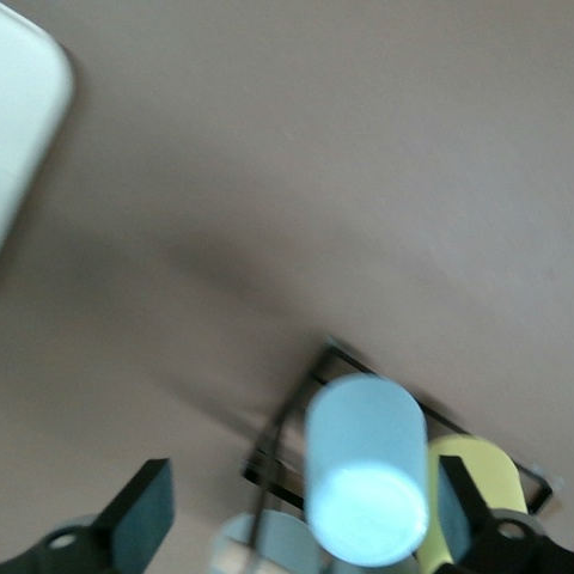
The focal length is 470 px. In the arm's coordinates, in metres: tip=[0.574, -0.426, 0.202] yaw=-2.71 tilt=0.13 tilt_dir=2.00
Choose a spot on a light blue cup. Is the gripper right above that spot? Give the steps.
Light blue cup: pixel (365, 425)
Where the gripper would land: (322, 314)
Gap right in the picture ≈ 0.024 m
Gap up in the picture ≈ -0.021 m
Picture right, in the arm's axes = (cos(yaw), sin(yaw)) = (cos(-2.71), sin(-2.71)) = (-0.908, -0.418)
Picture up, in the arm's axes = (-sin(yaw), cos(yaw)) = (0.418, -0.908)
Move = gap right · picture right + gap up · picture up = 0.024 · (-0.908, -0.418) + (-0.021) · (0.418, -0.908) = (-0.031, 0.009) m
Goal = tip + move = (0.574, -0.426) + (-0.031, 0.009) = (0.543, -0.417) m
Distance to move = √((-0.031)² + 0.009²) = 0.032 m
Lined up (within 0.02 m)? 0.032 ≥ 0.02, so no
